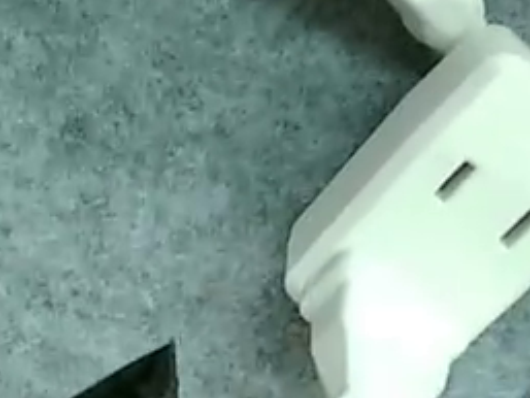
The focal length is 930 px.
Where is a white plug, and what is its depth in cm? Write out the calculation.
Pixel: (502, 157)
Edges: (334, 180), (510, 305)
Span in the image = sqrt((510 - 334)**2 + (305 - 180)**2) = 216 px
Actual span ~ 3.2 cm
Depth = focal length * actual span / span in the image = 930 * 3.2 / 216 = 13.8 cm
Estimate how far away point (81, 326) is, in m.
0.154
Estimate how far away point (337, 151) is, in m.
0.153
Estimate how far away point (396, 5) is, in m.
0.135
